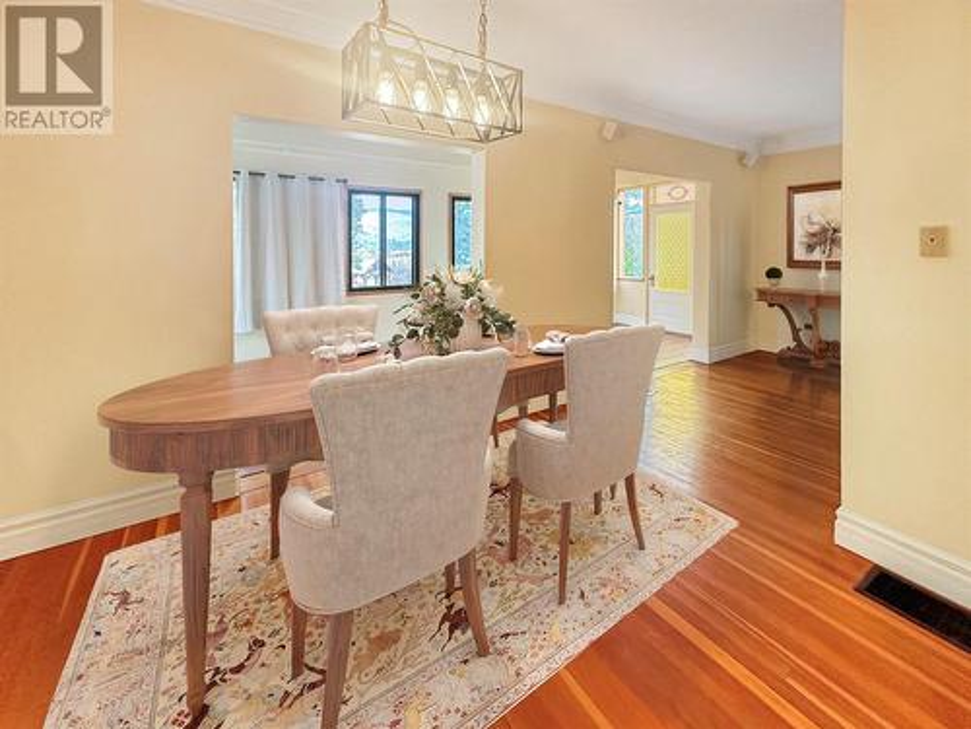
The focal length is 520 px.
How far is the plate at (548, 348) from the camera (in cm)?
232.8
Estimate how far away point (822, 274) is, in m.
5.766
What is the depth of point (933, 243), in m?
1.859
